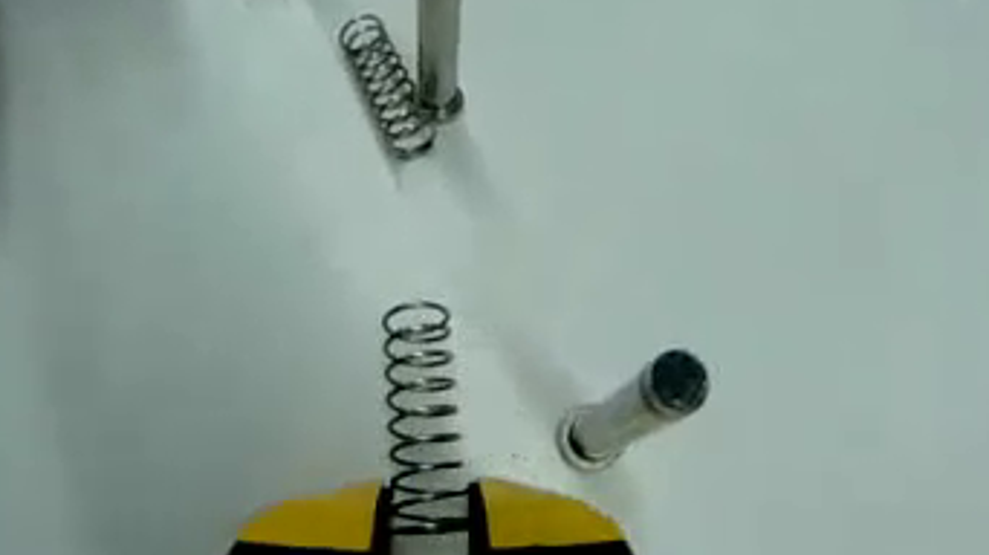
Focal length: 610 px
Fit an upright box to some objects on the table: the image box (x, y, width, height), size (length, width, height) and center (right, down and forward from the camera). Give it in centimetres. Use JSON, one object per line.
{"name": "silver metal cylinder", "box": [558, 350, 150, 121], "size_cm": [1.3, 1.2, 5.8], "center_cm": [2.6, 3.0, 12.0]}

